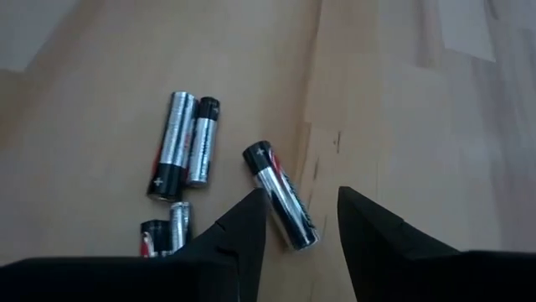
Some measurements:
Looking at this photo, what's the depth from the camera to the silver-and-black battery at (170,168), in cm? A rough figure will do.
Approx. 11 cm.

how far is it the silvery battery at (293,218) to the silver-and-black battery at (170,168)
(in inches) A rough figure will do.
Approx. 2 in.

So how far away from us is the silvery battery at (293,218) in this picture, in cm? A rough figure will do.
Approx. 11 cm.

